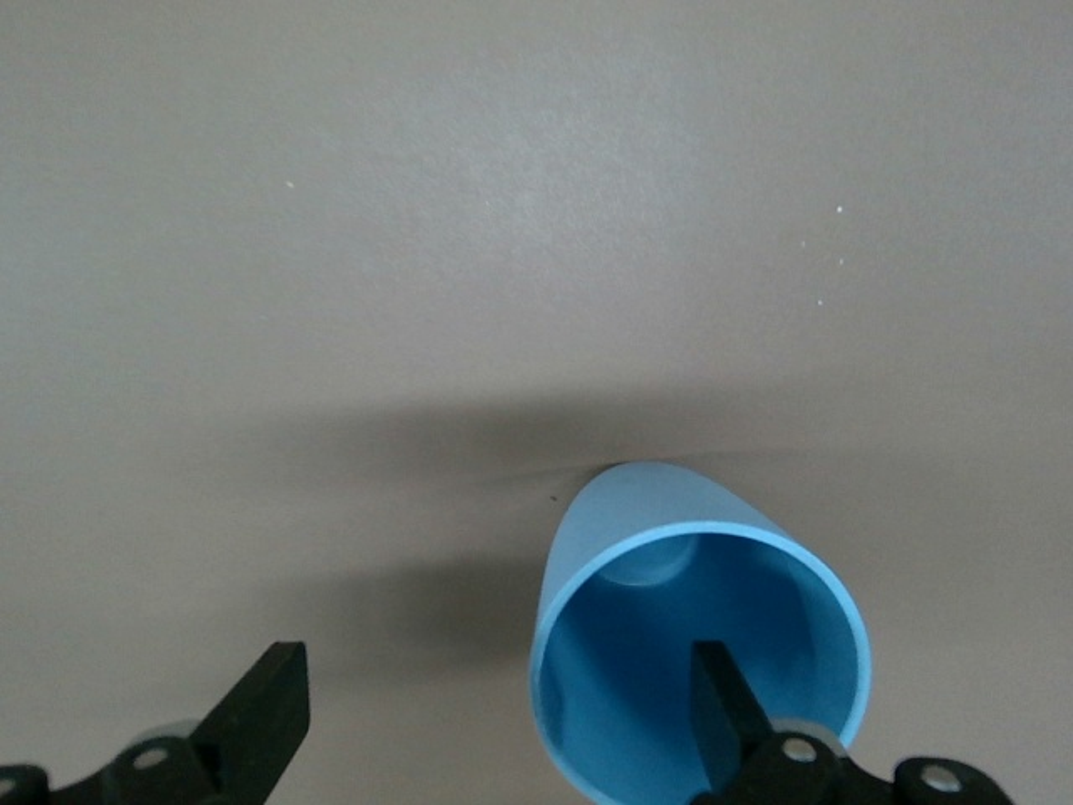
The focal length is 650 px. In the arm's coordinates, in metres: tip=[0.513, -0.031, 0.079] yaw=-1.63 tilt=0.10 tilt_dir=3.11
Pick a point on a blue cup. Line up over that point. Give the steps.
Blue cup: at (664, 562)
Where the gripper would land: (513, 534)
Gap right in the image: about 0.057 m
Gap up in the image: about -0.013 m
Image right, in the arm's axes = (cos(yaw), sin(yaw)) = (cos(-1.63), sin(-1.63)) = (-0.059, -0.998)
Image up, in the arm's axes = (-sin(yaw), cos(yaw)) = (0.998, -0.059)
Move = gap right * image right + gap up * image up = 0.057 * (-0.059, -0.998) + (-0.013) * (0.998, -0.059) = (-0.016, -0.056) m
New position = tip + move = (0.513, -0.031) + (-0.016, -0.056) = (0.497, -0.087) m
Distance to move = sqrt((-0.016)^2 + (-0.056)^2) = 0.058 m
Lined up already (within 0.02 m)? 0.058 >= 0.02, so no
